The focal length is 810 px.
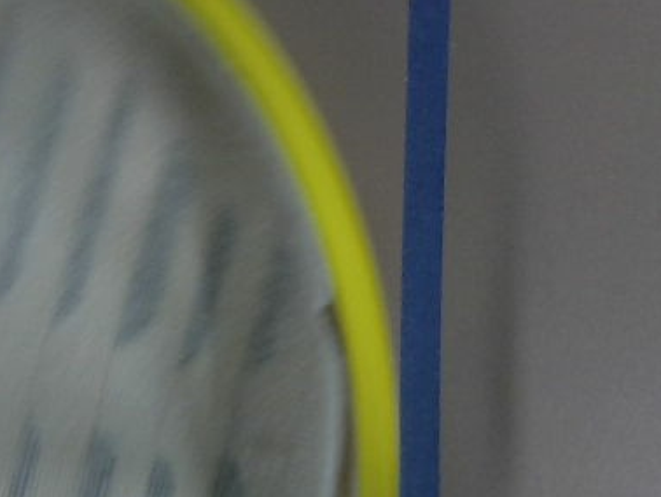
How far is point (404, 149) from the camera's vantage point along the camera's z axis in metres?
0.20

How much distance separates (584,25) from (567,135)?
0.03 meters

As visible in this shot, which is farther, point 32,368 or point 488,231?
point 488,231

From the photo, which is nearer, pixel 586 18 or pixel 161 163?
pixel 161 163

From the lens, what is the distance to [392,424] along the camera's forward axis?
0.476 ft

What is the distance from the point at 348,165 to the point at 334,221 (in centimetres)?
4.9

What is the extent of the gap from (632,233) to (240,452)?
0.11 m

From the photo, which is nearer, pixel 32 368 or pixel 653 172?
pixel 32 368

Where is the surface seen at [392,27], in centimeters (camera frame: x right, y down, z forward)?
(1.5, -5.4, 20.1)

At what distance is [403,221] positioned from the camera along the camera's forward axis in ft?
0.66

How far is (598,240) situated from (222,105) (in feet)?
0.33

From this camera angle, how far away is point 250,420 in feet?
0.53

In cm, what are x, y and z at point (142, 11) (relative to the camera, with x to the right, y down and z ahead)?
(-3.7, -4.7, 16.1)

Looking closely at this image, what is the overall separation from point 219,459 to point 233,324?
28 mm

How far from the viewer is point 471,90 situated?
202mm

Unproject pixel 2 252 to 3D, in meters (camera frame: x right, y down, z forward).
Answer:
(-0.068, 0.001, 0.165)

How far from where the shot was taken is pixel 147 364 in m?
0.17

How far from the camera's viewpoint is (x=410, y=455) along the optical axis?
199 millimetres

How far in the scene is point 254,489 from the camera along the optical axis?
0.16 meters

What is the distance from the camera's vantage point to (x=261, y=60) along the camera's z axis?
0.507 ft

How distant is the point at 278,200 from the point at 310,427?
0.05 meters
